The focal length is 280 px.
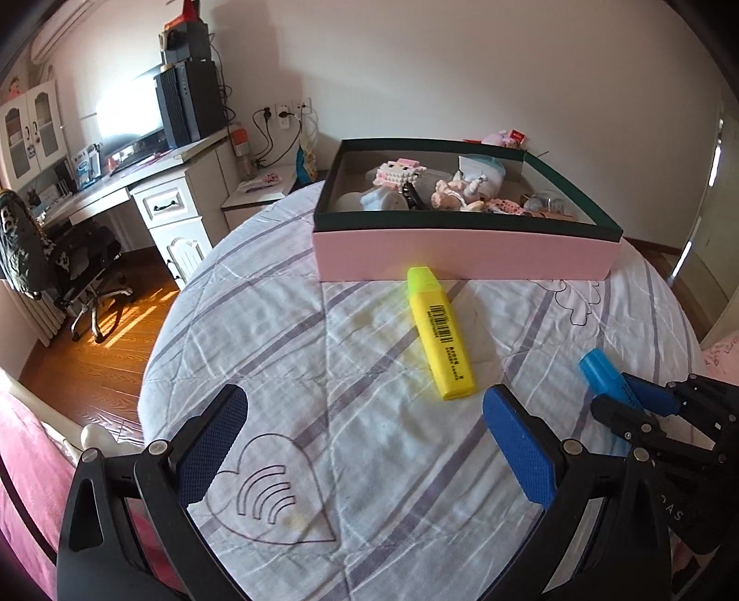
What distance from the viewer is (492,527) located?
93mm

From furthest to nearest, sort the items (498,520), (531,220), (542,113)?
(542,113), (531,220), (498,520)

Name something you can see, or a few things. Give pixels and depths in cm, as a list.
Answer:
- yellow highlighter (441,333): 16.6 cm
- striped bed (370,486): 11.6 cm

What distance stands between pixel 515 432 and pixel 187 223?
115.8 centimetres

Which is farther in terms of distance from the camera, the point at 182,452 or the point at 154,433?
the point at 154,433

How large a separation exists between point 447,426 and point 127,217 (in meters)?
2.247

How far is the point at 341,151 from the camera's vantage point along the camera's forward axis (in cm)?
32.6

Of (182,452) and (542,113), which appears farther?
(542,113)

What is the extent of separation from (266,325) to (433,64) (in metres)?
1.386

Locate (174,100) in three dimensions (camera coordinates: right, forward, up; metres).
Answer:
(-0.739, 0.709, 0.798)

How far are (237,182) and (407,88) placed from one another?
90.2 cm

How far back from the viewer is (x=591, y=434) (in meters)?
0.117

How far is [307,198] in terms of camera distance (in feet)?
1.111

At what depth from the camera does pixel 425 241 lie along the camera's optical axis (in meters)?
0.197

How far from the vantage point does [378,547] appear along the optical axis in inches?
3.67

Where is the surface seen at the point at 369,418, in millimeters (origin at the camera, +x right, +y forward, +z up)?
(3, 142, -60)

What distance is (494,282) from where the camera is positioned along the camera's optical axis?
215 mm

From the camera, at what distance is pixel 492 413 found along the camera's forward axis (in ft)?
0.322
